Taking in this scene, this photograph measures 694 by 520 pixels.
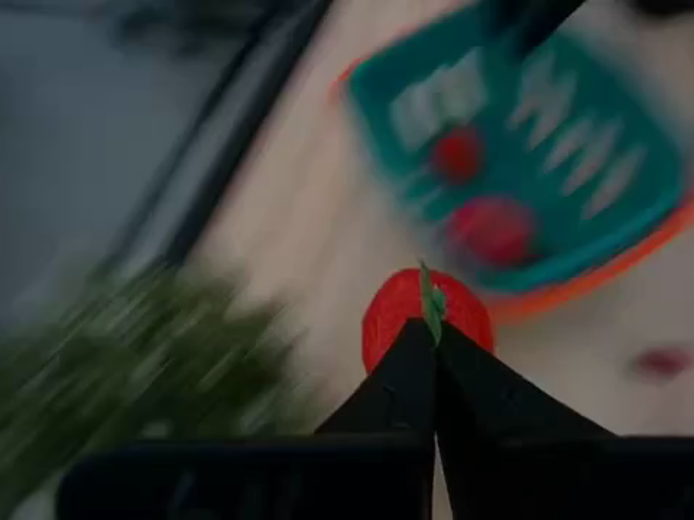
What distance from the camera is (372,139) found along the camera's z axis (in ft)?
1.036

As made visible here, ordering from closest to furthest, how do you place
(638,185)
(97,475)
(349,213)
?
1. (97,475)
2. (638,185)
3. (349,213)

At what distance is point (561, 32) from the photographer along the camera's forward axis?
31.6 centimetres

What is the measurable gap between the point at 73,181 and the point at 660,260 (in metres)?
1.949

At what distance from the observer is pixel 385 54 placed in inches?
13.73

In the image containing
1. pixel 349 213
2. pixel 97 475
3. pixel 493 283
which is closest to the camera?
pixel 97 475

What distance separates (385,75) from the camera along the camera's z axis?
35.7 cm

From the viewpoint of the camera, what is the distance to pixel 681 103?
35.2 cm

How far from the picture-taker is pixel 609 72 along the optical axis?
29.0 centimetres

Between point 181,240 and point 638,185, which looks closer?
point 638,185

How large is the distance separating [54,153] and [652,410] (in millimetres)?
2154

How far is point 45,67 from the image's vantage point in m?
2.171

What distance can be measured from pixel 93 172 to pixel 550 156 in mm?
1803

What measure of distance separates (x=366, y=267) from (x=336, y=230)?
0.156ft

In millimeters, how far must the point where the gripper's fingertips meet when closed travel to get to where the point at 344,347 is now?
256

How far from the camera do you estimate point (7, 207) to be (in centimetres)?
185.2

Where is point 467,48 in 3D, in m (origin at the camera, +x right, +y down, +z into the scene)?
(0.096, -0.168, 0.364)

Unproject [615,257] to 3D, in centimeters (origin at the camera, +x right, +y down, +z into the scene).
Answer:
(14.4, -0.1, 23.8)

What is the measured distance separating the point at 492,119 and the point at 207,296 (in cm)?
28.7

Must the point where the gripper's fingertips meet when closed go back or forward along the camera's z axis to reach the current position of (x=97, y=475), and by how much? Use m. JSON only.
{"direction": "back", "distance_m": 0.071}

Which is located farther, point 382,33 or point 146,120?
point 146,120

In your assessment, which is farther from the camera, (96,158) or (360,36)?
(96,158)

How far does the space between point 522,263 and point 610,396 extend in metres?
0.102

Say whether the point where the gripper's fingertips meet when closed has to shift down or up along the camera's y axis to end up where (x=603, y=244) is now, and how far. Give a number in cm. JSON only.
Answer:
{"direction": "up", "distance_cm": 2.8}

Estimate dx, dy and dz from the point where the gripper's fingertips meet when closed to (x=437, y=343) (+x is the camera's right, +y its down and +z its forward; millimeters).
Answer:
(-2, -4, -17)

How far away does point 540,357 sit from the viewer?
30.9 cm

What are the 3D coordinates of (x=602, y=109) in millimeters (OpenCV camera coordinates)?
(176, -105, 309)
